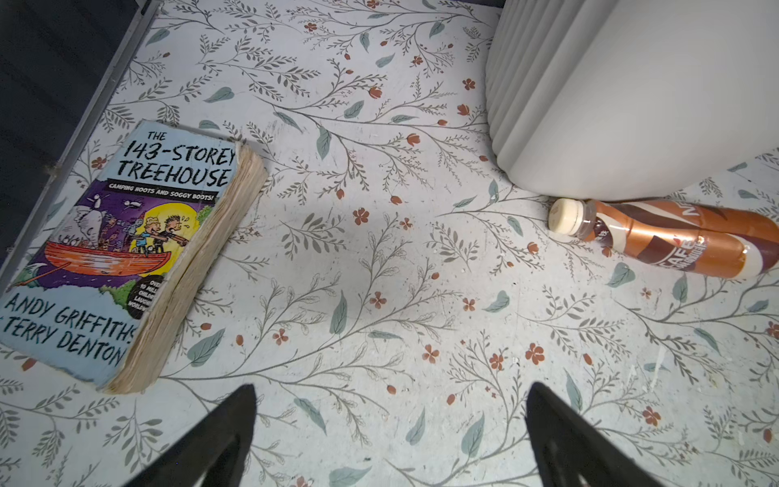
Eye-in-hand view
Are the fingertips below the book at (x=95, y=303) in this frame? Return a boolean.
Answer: True.
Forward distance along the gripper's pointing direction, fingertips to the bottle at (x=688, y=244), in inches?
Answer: In the pointing direction, the distance still to close between the jaws and the bottle at (x=688, y=244) is 5.5 inches.
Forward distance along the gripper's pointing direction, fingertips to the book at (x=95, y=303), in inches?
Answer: In the pointing direction, the distance still to close between the jaws and the book at (x=95, y=303) is 4.2 inches.
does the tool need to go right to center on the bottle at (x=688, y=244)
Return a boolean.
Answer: true
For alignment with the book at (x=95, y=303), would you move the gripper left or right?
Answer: With respect to the fingers, the book at (x=95, y=303) is located on the left.
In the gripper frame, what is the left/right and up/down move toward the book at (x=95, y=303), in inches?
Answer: The sideways and vertical offset from the gripper's axis to the book at (x=95, y=303) is 8.6 inches to the left and 1.6 inches down.
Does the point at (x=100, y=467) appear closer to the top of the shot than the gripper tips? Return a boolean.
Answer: False.
